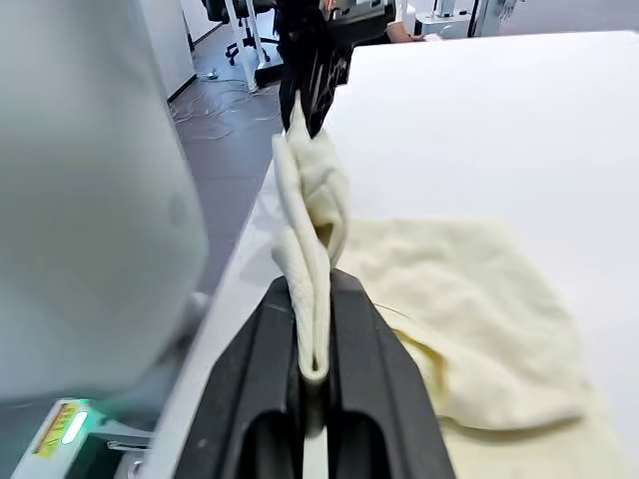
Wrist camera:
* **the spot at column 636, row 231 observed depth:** 9.8 inches
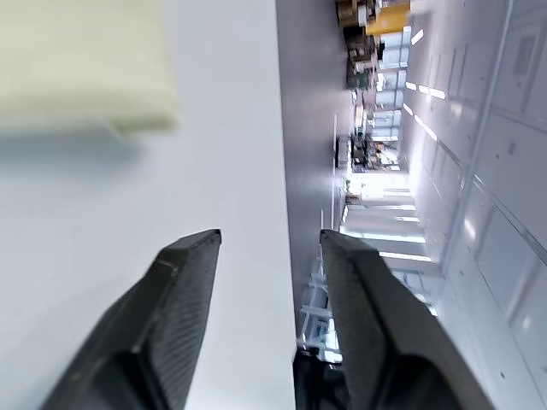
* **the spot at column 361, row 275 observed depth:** 2.5 inches
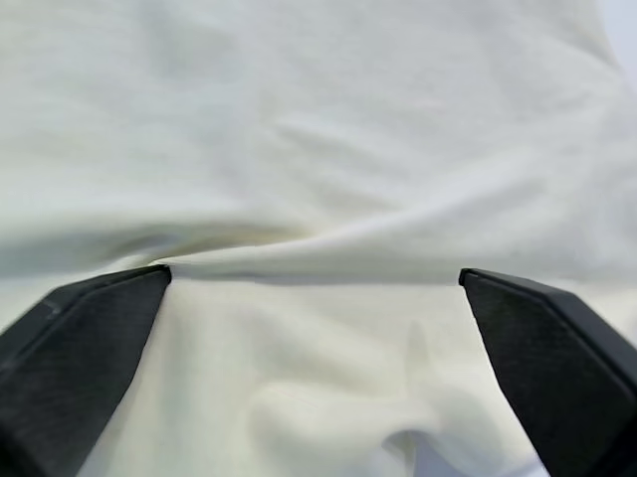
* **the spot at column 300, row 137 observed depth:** 4.6 inches
